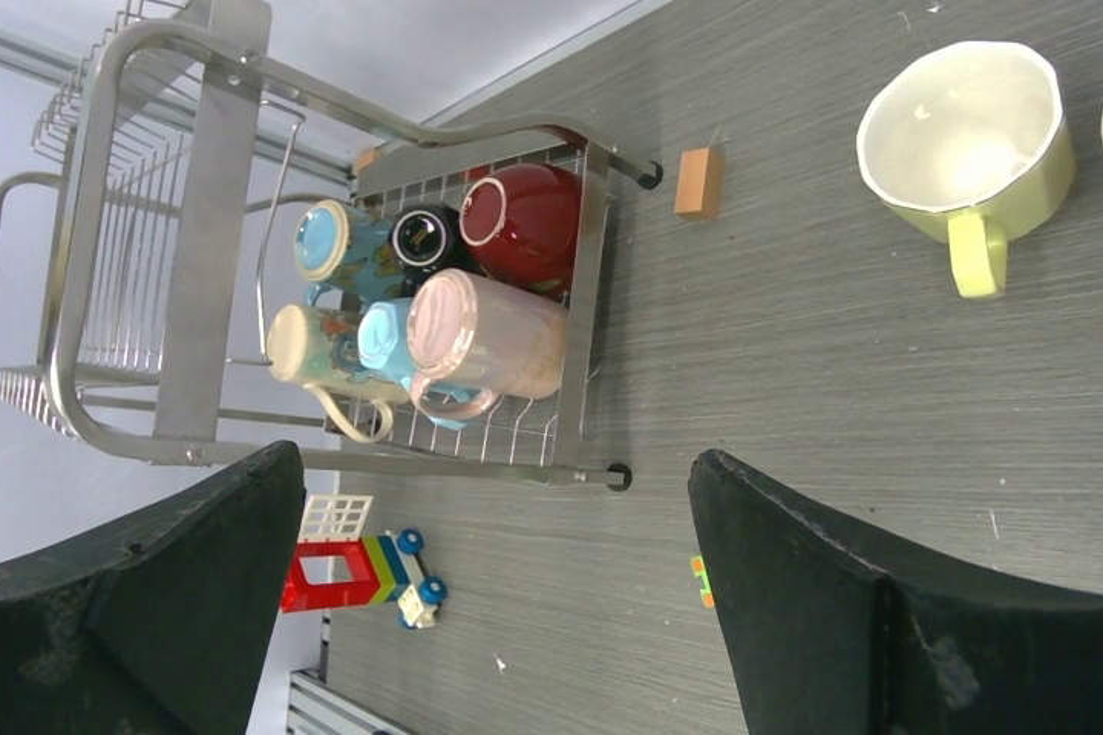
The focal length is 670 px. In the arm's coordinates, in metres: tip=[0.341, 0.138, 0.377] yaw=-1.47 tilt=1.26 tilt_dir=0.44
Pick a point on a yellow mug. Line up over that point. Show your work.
Yellow mug: pixel (964, 138)
Going straight down, the gripper lands at: (930, 504)
Gap right in the picture ~ 0.056 m
Gap up in the picture ~ 0.202 m
Picture right, in the arm's axes = (cos(yaw), sin(yaw)) = (cos(-1.47), sin(-1.47)) = (0.101, -0.995)
Picture up, in the arm's axes = (-sin(yaw), cos(yaw)) = (0.995, 0.101)
Move = gap right * picture right + gap up * picture up = 0.056 * (0.101, -0.995) + 0.202 * (0.995, 0.101) = (0.207, -0.035) m
Goal = tip + move = (0.341, 0.138) + (0.207, -0.035) = (0.548, 0.103) m
Distance to move = sqrt(0.207**2 + (-0.035)**2) = 0.210 m
Lined up before moving (within 0.02 m)? 0.210 >= 0.02, so no
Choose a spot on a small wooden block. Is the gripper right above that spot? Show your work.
Small wooden block: pixel (703, 160)
Going straight down, the gripper lands at: (930, 504)
Gap right in the picture ~ -0.111 m
Gap up in the picture ~ 0.266 m
Picture right, in the arm's axes = (cos(yaw), sin(yaw)) = (cos(-1.47), sin(-1.47)) = (0.101, -0.995)
Picture up, in the arm's axes = (-sin(yaw), cos(yaw)) = (0.995, 0.101)
Move = gap right * picture right + gap up * picture up = -0.111 * (0.101, -0.995) + 0.266 * (0.995, 0.101) = (0.253, 0.137) m
Goal = tip + move = (0.341, 0.138) + (0.253, 0.137) = (0.594, 0.275) m
Distance to move = sqrt(0.253**2 + 0.137**2) = 0.288 m
Lined up (within 0.02 m)? 0.288 >= 0.02, so no
